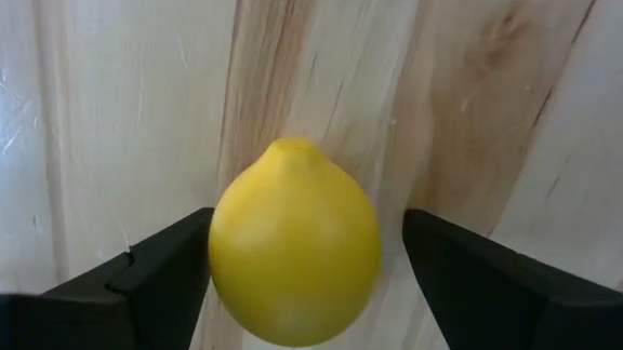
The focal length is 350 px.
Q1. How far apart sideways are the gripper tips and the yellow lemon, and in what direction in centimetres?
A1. Looks like 0.6 cm left.

